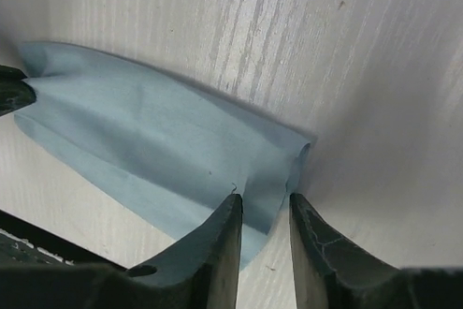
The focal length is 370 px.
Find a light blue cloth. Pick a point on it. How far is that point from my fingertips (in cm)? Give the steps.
Where the fingertips would meet: at (265, 200), depth ≈ 14.9 cm
Light blue cloth: at (167, 148), depth ≈ 15.8 cm
Forward = object depth - fingertip depth = 15.8 - 14.9 = 0.9 cm
Right of the fingertips ≈ -4.2 cm
Down from the fingertips ≈ -2.2 cm
Distance = √(forward² + right² + down²) = √(0.9² + (-4.2)² + (-2.2)²) = 4.8 cm
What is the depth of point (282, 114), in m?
0.137
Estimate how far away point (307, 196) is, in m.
0.149
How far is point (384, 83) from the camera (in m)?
0.122
